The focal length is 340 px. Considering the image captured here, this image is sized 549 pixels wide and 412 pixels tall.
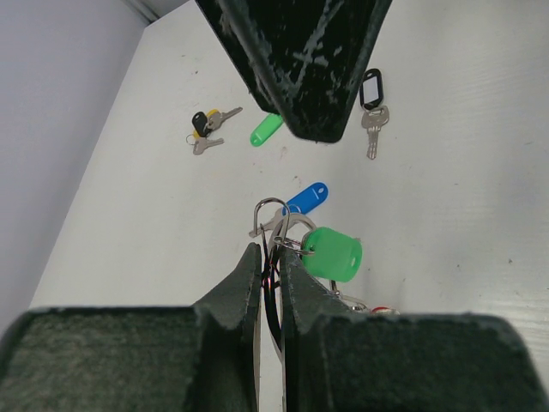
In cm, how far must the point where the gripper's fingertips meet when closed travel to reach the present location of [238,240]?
19.9

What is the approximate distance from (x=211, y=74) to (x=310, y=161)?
0.881ft

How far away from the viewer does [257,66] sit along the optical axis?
0.072 m

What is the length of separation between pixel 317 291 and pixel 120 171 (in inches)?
21.25

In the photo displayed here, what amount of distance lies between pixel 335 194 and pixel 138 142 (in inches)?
15.44

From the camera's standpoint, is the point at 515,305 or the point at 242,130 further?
the point at 242,130

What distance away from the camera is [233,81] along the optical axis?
46.2 centimetres

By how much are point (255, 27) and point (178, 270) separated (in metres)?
0.345

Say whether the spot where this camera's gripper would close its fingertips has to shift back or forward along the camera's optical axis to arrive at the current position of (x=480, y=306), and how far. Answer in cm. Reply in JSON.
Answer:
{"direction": "forward", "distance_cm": 5.8}

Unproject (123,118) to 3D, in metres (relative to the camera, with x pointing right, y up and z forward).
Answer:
(-0.286, 0.170, 0.630)

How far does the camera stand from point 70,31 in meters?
0.656

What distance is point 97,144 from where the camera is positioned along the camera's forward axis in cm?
65.3

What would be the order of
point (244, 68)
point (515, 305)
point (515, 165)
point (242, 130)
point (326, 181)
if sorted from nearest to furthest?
1. point (244, 68)
2. point (515, 305)
3. point (515, 165)
4. point (326, 181)
5. point (242, 130)

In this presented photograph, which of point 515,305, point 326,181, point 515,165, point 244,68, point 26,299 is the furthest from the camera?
point 26,299

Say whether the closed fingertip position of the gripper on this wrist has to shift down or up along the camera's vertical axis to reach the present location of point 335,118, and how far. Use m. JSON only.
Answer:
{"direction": "up", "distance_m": 0.040}

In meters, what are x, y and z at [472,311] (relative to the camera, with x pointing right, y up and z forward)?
(0.124, -0.064, 0.209)

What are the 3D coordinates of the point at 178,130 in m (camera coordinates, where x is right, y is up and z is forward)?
(-0.142, 0.116, 0.496)

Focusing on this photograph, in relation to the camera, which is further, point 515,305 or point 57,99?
point 57,99

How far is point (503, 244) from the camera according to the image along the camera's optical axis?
213 millimetres

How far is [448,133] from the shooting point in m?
0.262

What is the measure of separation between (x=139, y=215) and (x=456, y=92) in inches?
15.93

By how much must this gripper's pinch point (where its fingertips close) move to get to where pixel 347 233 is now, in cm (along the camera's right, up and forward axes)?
(6.0, -0.2, 12.9)

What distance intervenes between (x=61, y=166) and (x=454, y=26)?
0.661 m

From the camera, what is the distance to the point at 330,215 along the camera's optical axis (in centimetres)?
29.4

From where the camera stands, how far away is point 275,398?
259 mm

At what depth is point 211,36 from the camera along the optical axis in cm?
55.3

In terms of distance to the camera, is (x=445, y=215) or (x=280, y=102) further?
(x=445, y=215)
